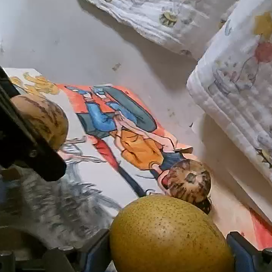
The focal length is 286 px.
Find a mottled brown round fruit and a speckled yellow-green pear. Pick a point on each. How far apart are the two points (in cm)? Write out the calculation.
Mottled brown round fruit: at (190, 182), depth ≈ 31.6 cm
Speckled yellow-green pear: at (167, 241), depth ≈ 11.5 cm
Gap in the image plane ≈ 2.7 cm
Depth gap = 31.6 - 11.5 = 20.1 cm
Distance = √(gap in the image plane² + depth gap²) = √(2.7² + 20.1²) = 20.3 cm
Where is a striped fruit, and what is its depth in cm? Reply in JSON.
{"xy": [53, 123], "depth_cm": 17.2}
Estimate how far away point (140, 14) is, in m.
0.42
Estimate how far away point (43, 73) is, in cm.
62.0
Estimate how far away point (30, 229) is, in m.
0.17
